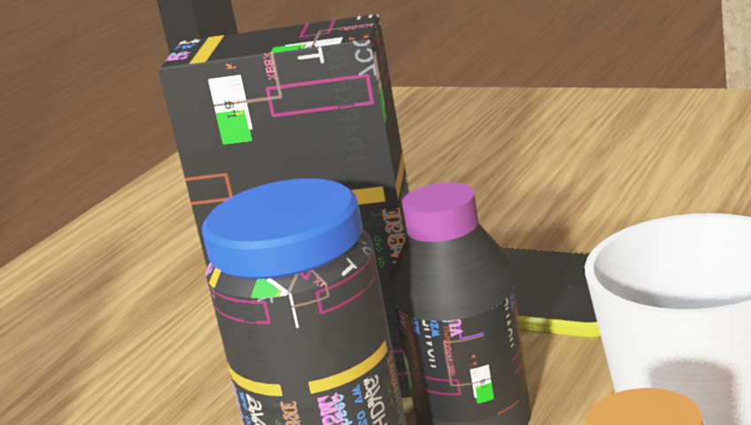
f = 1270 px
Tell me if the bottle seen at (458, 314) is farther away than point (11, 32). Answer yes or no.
no
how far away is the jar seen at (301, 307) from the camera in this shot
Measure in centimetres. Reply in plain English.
Measured from the camera, the jar seen at (301, 307) is 45.1 centimeters away.
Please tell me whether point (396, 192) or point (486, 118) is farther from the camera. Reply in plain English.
In terms of distance to the camera, between point (396, 192) and point (486, 118) the larger belongs to point (486, 118).
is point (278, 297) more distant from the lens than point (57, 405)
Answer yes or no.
no
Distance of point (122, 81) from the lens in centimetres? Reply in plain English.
From the viewpoint of this photo, point (122, 81) is 366.8 centimeters away.
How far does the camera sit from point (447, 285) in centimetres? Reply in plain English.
The camera sees point (447, 285) at a depth of 51.3 centimeters.
